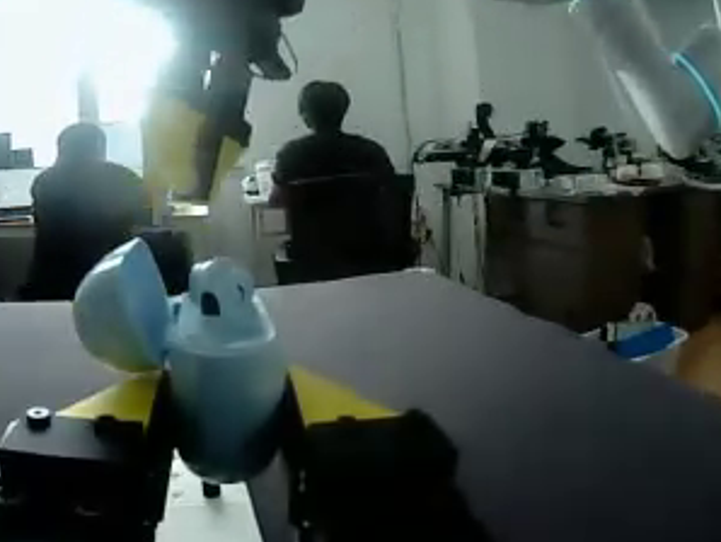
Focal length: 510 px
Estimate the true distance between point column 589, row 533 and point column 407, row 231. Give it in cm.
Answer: 162.6 centimeters
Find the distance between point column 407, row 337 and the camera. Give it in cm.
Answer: 52.0 centimeters
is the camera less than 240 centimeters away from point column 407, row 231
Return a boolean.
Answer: true
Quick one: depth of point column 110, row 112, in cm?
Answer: 240.1 centimeters
